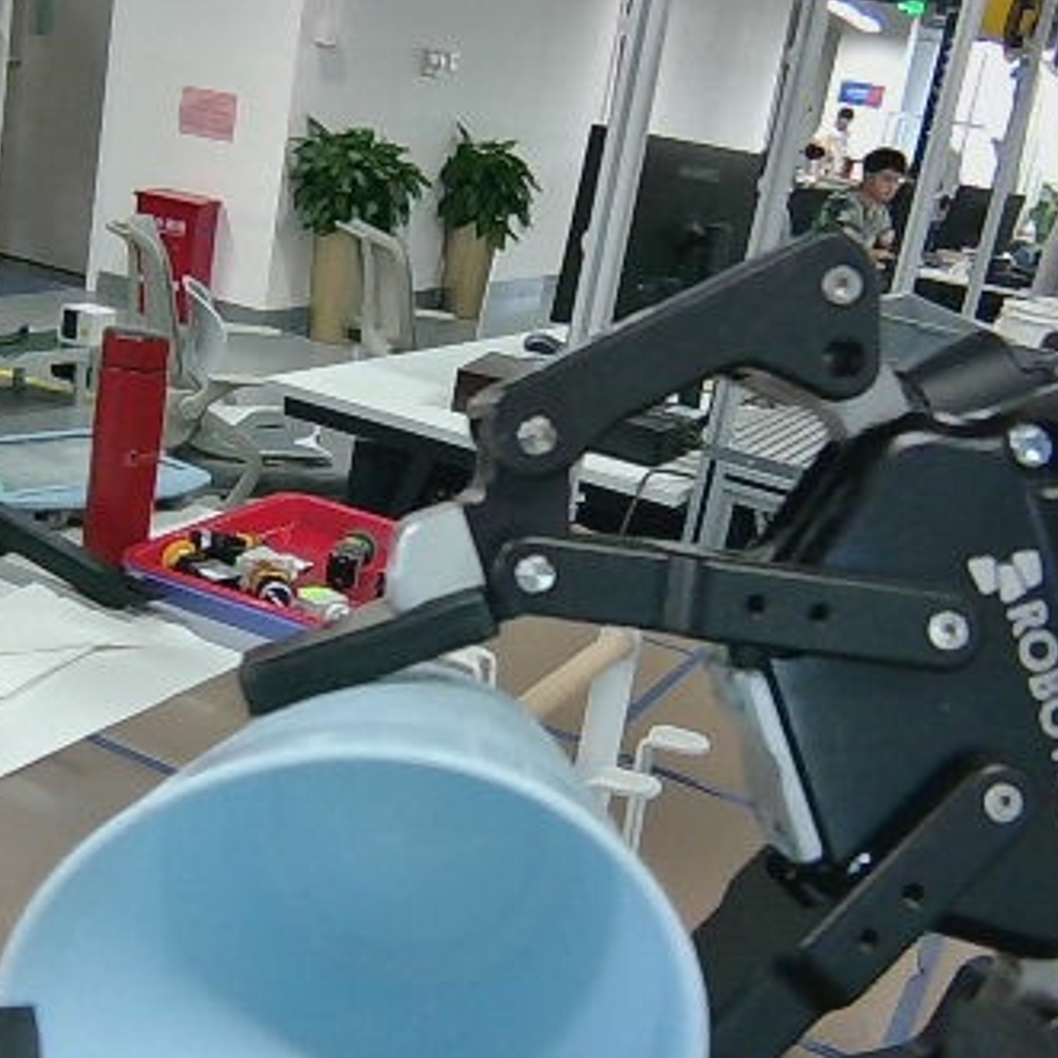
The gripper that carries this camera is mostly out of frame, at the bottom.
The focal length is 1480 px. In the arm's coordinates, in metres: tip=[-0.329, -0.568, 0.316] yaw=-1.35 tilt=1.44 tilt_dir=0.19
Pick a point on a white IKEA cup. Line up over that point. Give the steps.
White IKEA cup: pixel (369, 992)
Spot straight below the gripper: (509, 1033)
Error right in the picture ≈ -0.012 m
Error up in the picture ≈ 0.051 m
Picture right, in the arm's axes = (cos(yaw), sin(yaw)) = (cos(-1.35), sin(-1.35)) = (0.219, -0.976)
Picture up, in the arm's axes = (-sin(yaw), cos(yaw)) = (0.976, 0.219)
Move = error right * picture right + error up * picture up = -0.012 * (0.219, -0.976) + 0.051 * (0.976, 0.219) = (0.047, 0.023) m
New position = tip + move = (-0.329, -0.568) + (0.047, 0.023) = (-0.282, -0.545) m
Distance to move = sqrt(0.047^2 + 0.023^2) = 0.052 m
Lined up to begin with (within 0.02 m)? 0.052 >= 0.02, so no
